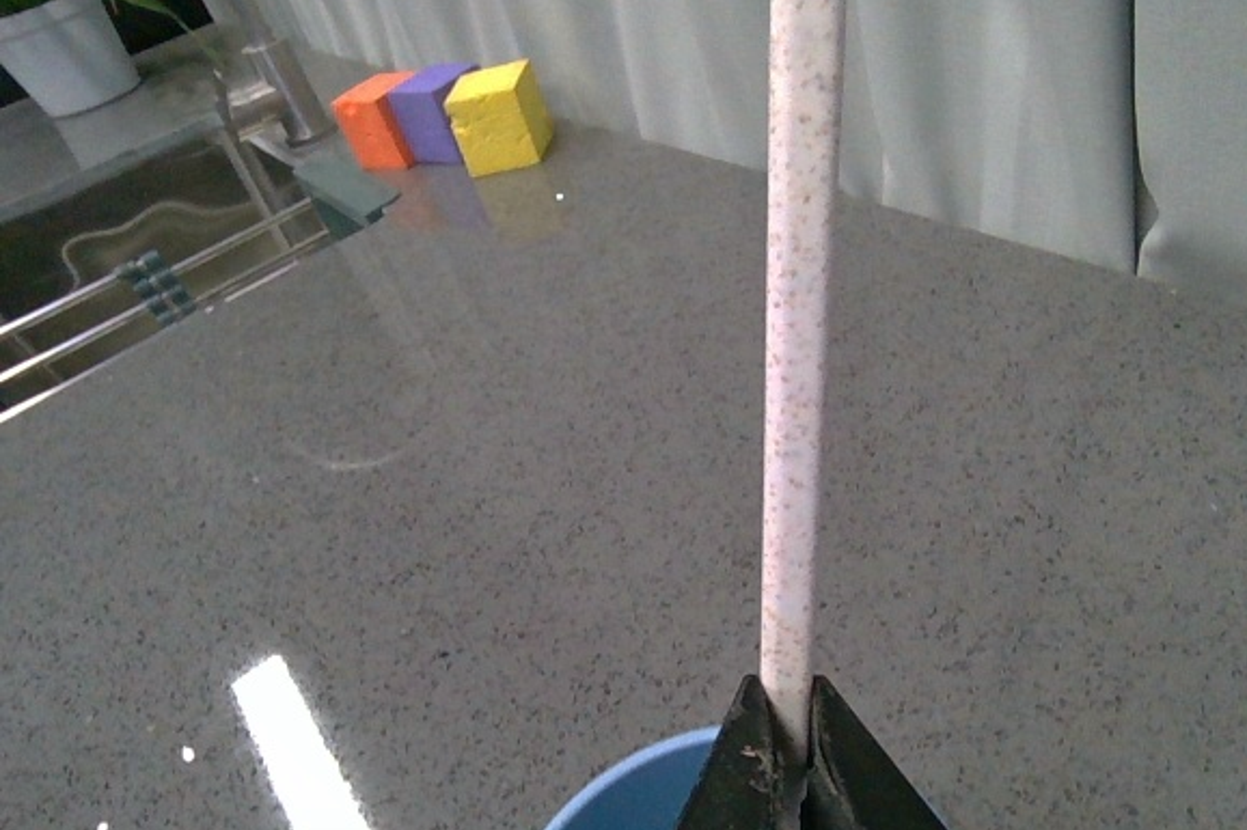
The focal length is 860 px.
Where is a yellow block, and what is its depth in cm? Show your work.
Location: (497, 108)
Endpoints: (483, 70), (515, 166)
Size in pixels = sqrt((515 - 483)^2 + (166 - 70)^2) = 101 px
Real size ≈ 8.1 cm
Depth = focal length * real size / size in pixels = 860 * 8.1 / 101 = 69.0 cm
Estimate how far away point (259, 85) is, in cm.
86.8
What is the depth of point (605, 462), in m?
0.405
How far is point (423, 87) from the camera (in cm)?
72.3
